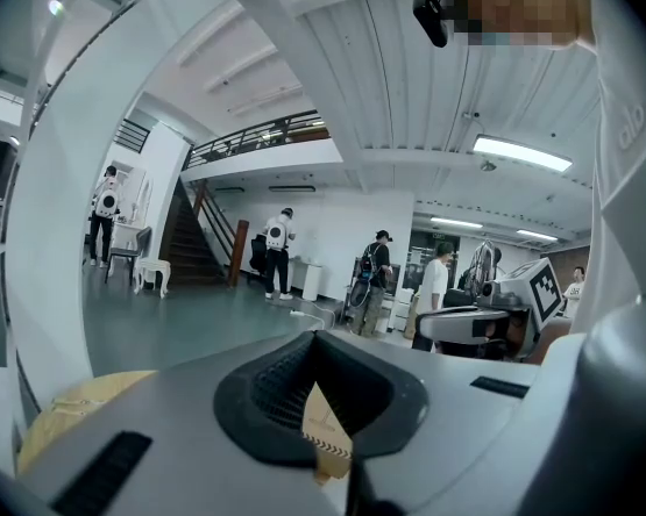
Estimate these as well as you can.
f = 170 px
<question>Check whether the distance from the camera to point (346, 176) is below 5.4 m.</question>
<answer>yes</answer>
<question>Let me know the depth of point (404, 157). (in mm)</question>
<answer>2223 mm</answer>
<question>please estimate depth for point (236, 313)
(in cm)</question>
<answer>199.9 cm</answer>
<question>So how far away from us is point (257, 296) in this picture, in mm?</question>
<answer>2905 mm</answer>
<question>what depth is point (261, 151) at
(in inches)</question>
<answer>120.5 in</answer>
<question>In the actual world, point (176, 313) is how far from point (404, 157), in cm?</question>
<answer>350.7 cm</answer>
